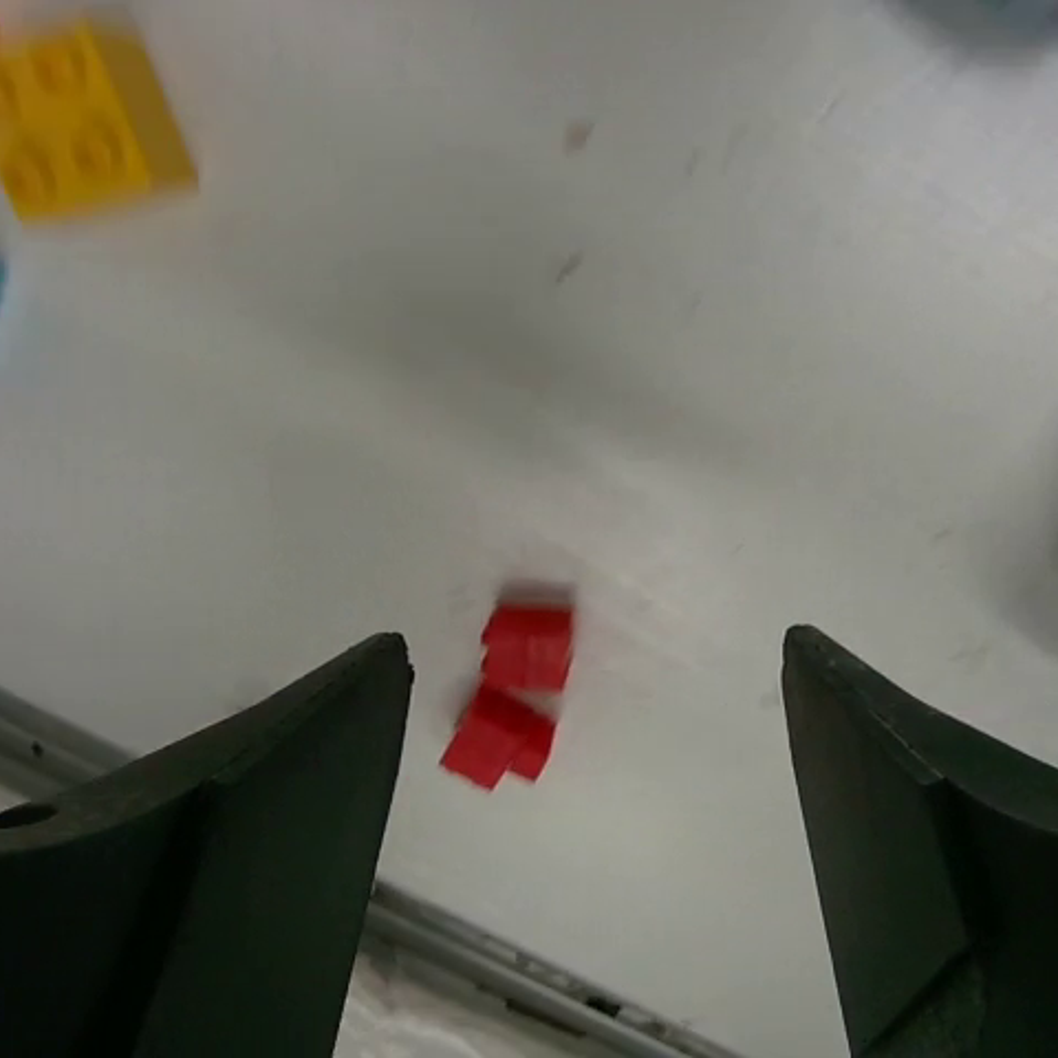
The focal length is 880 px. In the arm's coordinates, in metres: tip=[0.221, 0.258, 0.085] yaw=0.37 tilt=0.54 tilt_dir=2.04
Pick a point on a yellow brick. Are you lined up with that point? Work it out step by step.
Yellow brick: at (71, 111)
Spot straight below the gripper: (622, 522)
Offset right in the picture ≈ -0.106 m
Offset up in the picture ≈ 0.092 m
Picture right, in the arm's axes = (cos(yaw), sin(yaw)) = (cos(0.37), sin(0.37)) = (0.932, 0.362)
Picture up, in the arm's axes = (-sin(yaw), cos(yaw)) = (-0.362, 0.932)
Move = offset right × picture right + offset up × picture up = -0.106 × (0.932, 0.362) + 0.092 × (-0.362, 0.932) = (-0.132, 0.047) m
Goal = tip + move = (0.221, 0.258) + (-0.132, 0.047) = (0.089, 0.305) m
Length of the move = √((-0.132)² + 0.047²) = 0.140 m
Lined up (within 0.02 m)? 0.140 ≥ 0.02, so no
